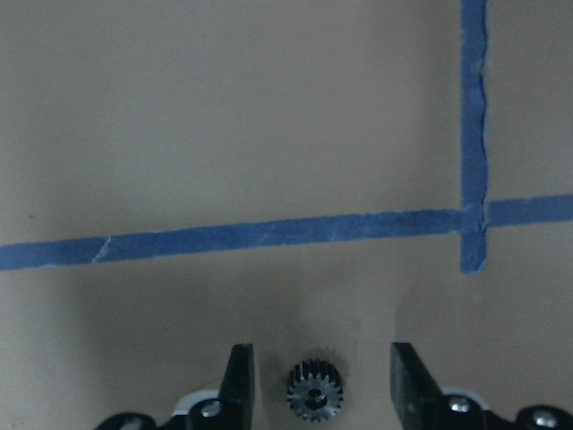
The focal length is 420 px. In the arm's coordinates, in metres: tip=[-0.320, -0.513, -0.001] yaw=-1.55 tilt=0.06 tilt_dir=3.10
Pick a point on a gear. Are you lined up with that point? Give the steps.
Gear: at (315, 391)
Going straight down, the gripper lands at: (320, 358)
Gap right in the image ≈ -0.002 m
Gap up in the image ≈ -0.013 m
Image right, in the arm's axes = (cos(yaw), sin(yaw)) = (cos(-1.55), sin(-1.55)) = (0.021, -1.000)
Image up, in the arm's axes = (-sin(yaw), cos(yaw)) = (1.000, 0.021)
Move = gap right × image right + gap up × image up = -0.002 × (0.021, -1.000) + (-0.013) × (1.000, 0.021) = (-0.013, 0.002) m
New position = tip + move = (-0.320, -0.513) + (-0.013, 0.002) = (-0.333, -0.511) m
Distance to move = √((-0.013)² + 0.002²) = 0.013 m
Lined up (within 0.02 m)? 0.013 < 0.02, so yes
